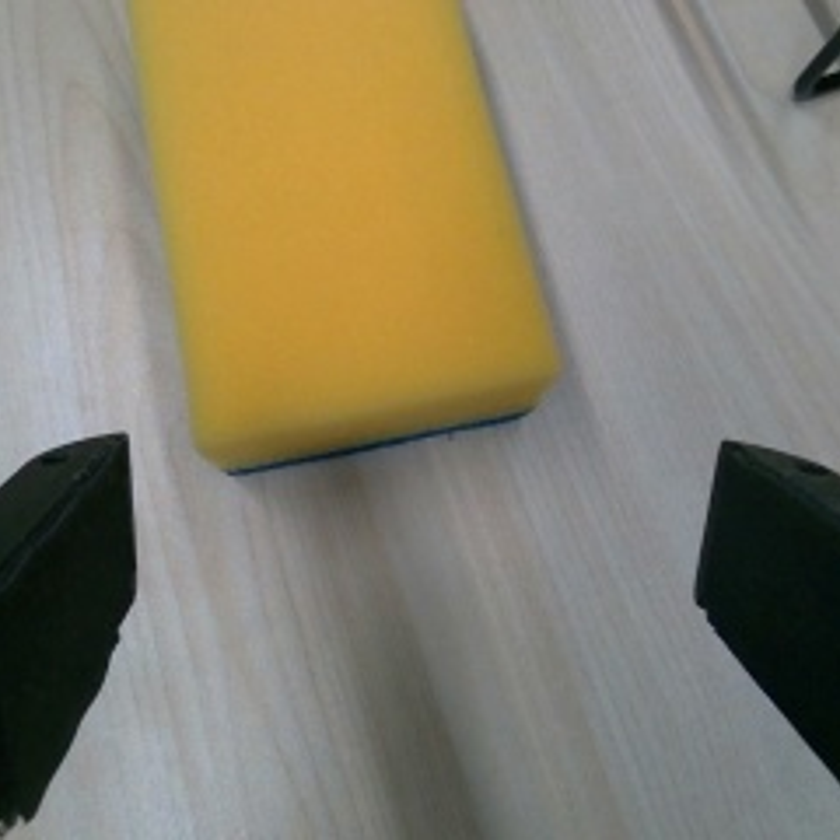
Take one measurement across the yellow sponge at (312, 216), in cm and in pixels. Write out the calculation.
True size ~ 6.8 cm
Opposite edges: (167, 239), (509, 185)
Size in pixels = sqrt((509 - 167)**2 + (239 - 185)**2) = 346 px
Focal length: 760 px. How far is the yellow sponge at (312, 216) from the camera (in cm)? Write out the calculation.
Depth = focal length * true size / size in pixels = 760 * 6.8 / 346 = 14.9 cm
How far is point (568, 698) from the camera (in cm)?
16.0
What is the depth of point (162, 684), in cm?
16.3
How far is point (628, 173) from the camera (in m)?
0.185
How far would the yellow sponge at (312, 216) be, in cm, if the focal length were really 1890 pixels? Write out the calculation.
Depth = focal length * true size / size in pixels = 1890 * 6.8 / 346 = 37.1 cm
